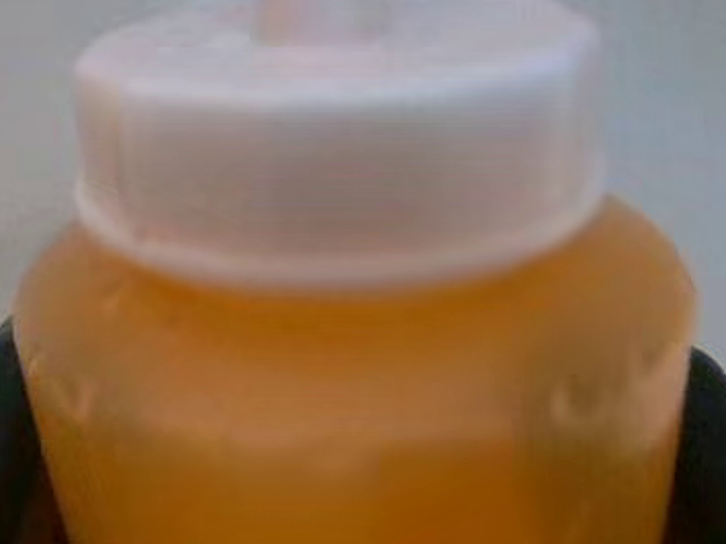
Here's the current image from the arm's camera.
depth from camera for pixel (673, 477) 69 mm
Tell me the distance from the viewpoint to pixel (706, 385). 74 mm
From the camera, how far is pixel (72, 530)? 65 mm
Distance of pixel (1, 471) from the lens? 59 mm
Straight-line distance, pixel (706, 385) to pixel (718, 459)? 7 mm
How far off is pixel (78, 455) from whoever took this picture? 62 mm
